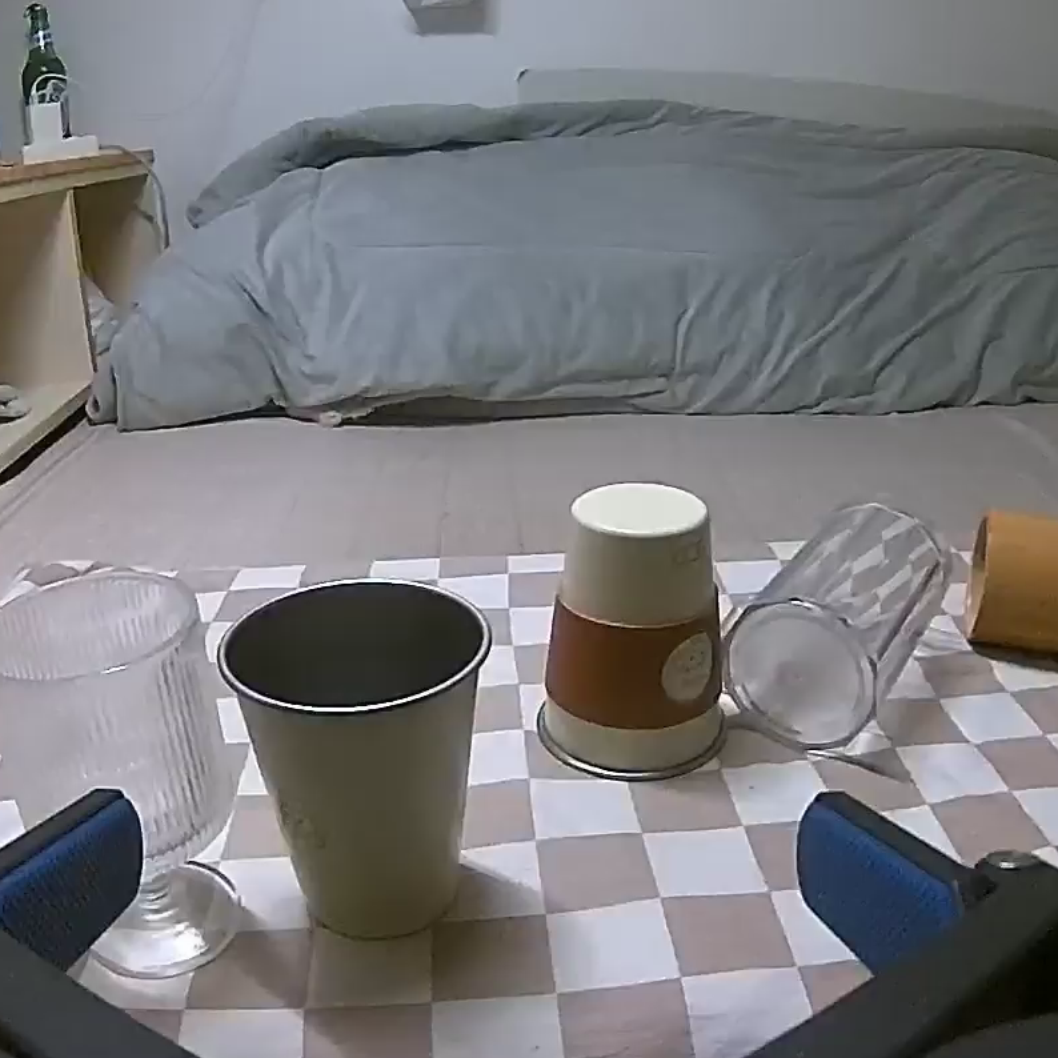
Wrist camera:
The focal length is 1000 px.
The estimated distance from the grey duvet at (593,253) to the plain steel cup at (320,722) is ninety-seven centimetres.
The breadth of the plain steel cup at (320,722) is about seven centimetres.
Comparing how far the plain steel cup at (320,722) and the grey duvet at (593,253) are from the camera, the farther is the grey duvet.
At its longest, the plain steel cup at (320,722) measures roughly twelve centimetres.
